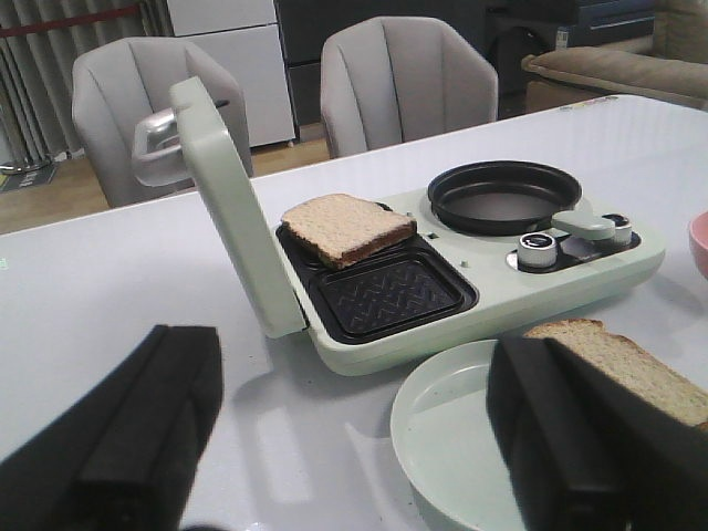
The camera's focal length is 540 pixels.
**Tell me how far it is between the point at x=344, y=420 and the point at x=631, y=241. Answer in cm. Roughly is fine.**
I'd say 31 cm.

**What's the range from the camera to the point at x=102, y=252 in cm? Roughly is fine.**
75 cm from the camera.

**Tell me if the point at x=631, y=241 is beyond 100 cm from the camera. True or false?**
False.

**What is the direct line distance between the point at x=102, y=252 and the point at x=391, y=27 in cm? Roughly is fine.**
About 101 cm, straight-line.

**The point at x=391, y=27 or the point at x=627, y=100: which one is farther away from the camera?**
That's the point at x=391, y=27.

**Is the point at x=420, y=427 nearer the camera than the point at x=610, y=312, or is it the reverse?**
The point at x=420, y=427.

